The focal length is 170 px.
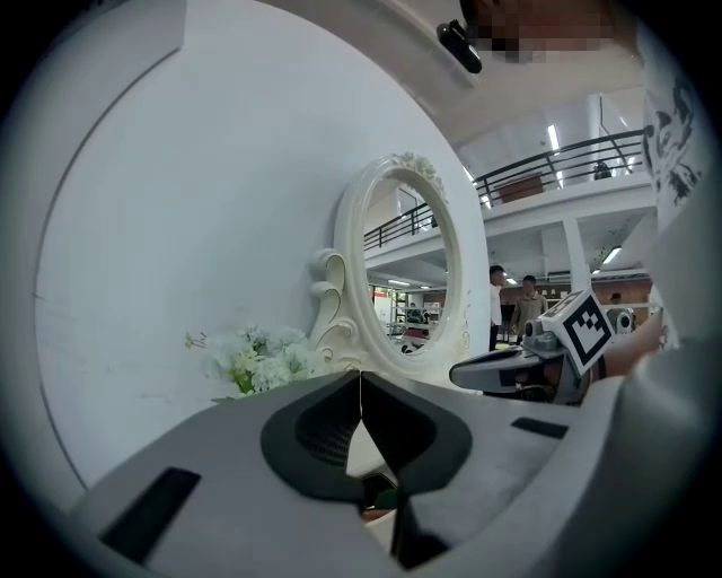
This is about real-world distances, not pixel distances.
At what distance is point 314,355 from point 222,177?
1.195 feet

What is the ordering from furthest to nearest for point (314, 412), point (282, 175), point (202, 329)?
point (282, 175) → point (202, 329) → point (314, 412)

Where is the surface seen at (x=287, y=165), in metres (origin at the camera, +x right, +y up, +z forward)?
(-0.162, 0.275, 0.312)

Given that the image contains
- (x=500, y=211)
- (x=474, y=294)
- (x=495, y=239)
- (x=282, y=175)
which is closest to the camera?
(x=282, y=175)

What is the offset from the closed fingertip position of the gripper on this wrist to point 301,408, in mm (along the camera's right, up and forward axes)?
(-33, 1, -46)

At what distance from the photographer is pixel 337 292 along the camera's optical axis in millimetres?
308

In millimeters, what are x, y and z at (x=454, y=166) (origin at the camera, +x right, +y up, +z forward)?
(587, 768, 852)

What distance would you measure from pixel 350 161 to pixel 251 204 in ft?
0.950

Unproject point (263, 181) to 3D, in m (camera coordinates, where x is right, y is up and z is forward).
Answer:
(-0.197, 0.220, 0.286)

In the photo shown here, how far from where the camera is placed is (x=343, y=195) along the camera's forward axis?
1.186 feet

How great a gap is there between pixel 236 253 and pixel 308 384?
0.283 metres

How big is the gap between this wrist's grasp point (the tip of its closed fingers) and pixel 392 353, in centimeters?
28.4

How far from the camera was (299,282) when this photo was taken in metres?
0.324

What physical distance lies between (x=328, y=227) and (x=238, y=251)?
190mm

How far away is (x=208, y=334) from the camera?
226 mm

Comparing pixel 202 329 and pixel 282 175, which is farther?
pixel 282 175

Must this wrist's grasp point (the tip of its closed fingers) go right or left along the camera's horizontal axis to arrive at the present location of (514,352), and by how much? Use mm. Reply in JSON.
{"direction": "right", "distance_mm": 195}

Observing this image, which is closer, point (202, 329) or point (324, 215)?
point (202, 329)

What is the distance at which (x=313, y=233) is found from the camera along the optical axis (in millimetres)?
343

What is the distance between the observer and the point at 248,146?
26.3cm

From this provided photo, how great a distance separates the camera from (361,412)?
10.0 centimetres

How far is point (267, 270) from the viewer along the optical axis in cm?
29.2

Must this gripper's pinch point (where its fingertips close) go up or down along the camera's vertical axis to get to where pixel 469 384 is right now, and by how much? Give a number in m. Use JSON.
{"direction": "down", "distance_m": 0.056}

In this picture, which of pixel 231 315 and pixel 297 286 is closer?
pixel 231 315

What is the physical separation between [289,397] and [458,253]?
0.712m

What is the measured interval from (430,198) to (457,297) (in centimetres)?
39.1

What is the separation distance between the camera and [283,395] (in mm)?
73
